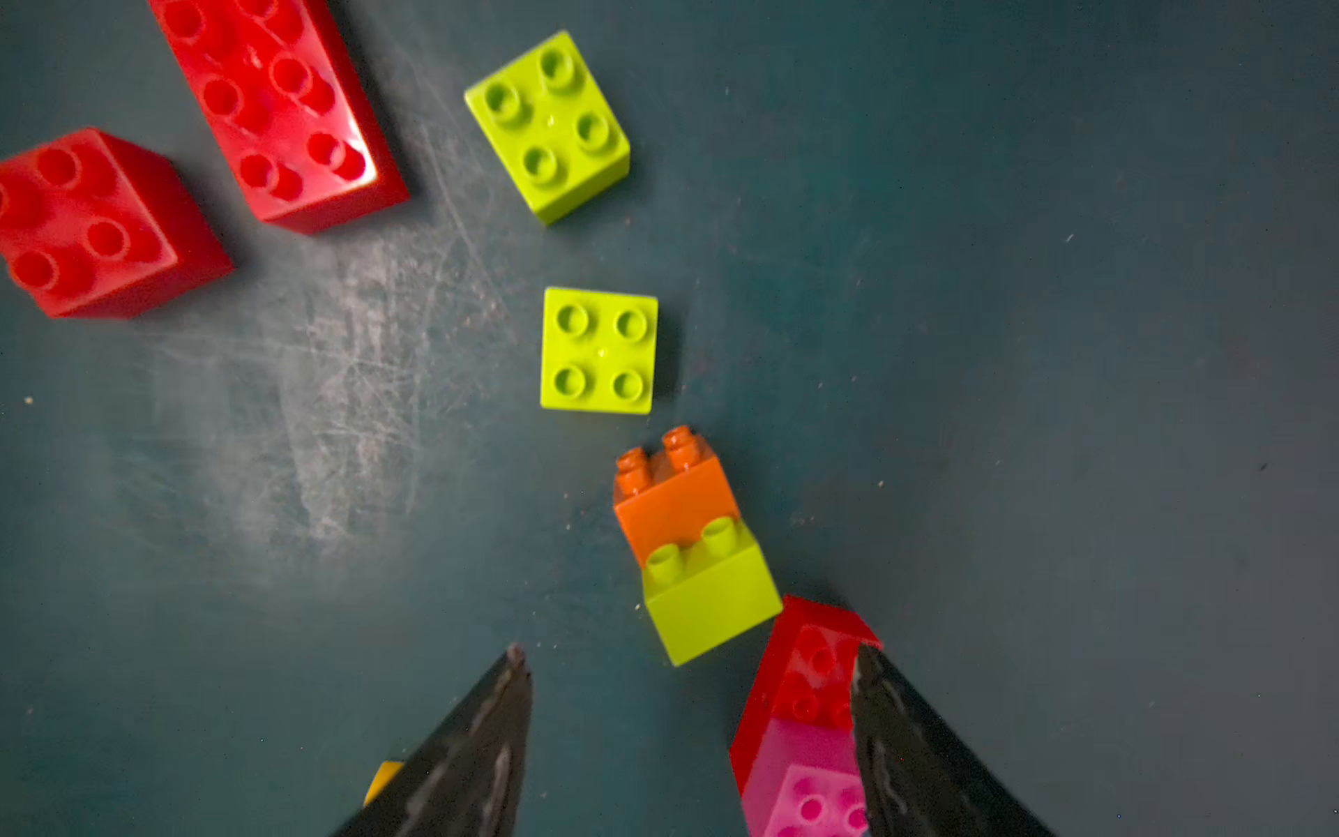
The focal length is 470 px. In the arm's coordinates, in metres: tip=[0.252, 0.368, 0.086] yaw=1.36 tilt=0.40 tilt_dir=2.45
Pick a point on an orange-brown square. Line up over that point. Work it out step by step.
Orange-brown square: pixel (674, 499)
Where the gripper would land: (657, 608)
Gap right in the image: about 0.006 m
Gap up in the image: about 0.024 m
Image right, in the arm's axes = (cos(yaw), sin(yaw)) = (cos(1.36), sin(1.36)) = (0.209, 0.978)
Image up, in the arm's axes = (-sin(yaw), cos(yaw)) = (-0.978, 0.209)
Move = gap right * image right + gap up * image up = 0.006 * (0.209, 0.978) + 0.024 * (-0.978, 0.209) = (-0.022, 0.011) m
New position = tip + move = (0.252, 0.368) + (-0.022, 0.011) = (0.230, 0.379) m
Distance to move = sqrt((-0.022)^2 + 0.011^2) = 0.025 m
Lined up before moving (within 0.02 m)? 0.025 >= 0.02, so no
